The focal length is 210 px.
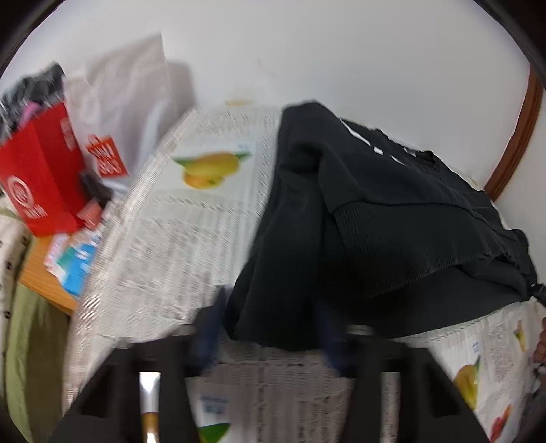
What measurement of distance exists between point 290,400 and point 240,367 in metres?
0.035

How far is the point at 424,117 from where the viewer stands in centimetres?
33.3

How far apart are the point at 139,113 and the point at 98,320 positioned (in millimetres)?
328

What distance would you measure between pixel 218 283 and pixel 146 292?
0.048 metres

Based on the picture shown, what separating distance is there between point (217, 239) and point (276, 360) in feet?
0.300

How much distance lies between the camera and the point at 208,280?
0.419ft

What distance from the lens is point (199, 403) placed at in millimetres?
80

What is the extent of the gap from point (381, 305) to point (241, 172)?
0.551 ft

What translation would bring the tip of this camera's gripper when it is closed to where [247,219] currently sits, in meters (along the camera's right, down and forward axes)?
(-0.016, -0.046, 0.033)

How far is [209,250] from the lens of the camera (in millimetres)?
142

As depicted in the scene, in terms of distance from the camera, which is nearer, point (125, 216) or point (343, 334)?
point (343, 334)

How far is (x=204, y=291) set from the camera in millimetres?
123

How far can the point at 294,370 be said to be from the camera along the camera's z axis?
100 mm

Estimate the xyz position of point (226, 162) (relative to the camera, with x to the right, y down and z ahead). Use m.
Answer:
(-0.045, -0.076, 0.206)

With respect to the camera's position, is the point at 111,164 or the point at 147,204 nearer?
the point at 147,204

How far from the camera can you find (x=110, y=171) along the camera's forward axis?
11.75 inches

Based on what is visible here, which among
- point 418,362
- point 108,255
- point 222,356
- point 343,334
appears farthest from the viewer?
point 108,255

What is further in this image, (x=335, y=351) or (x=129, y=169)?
(x=129, y=169)

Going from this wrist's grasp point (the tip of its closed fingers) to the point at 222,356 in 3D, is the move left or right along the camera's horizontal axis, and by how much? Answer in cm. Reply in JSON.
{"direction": "left", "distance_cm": 2.5}

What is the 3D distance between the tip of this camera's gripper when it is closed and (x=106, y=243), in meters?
0.132

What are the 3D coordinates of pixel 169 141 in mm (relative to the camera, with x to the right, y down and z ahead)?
(-129, -121, 230)

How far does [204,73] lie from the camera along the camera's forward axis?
0.300 meters

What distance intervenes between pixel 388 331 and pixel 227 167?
0.656 feet

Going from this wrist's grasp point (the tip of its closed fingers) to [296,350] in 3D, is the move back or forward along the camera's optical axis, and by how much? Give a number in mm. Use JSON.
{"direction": "back", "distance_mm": 27}

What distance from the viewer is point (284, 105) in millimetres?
359

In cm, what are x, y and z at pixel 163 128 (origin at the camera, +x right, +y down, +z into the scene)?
(-19.2, -19.4, 31.1)

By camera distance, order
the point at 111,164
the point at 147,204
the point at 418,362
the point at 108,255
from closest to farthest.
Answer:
the point at 418,362 → the point at 108,255 → the point at 147,204 → the point at 111,164
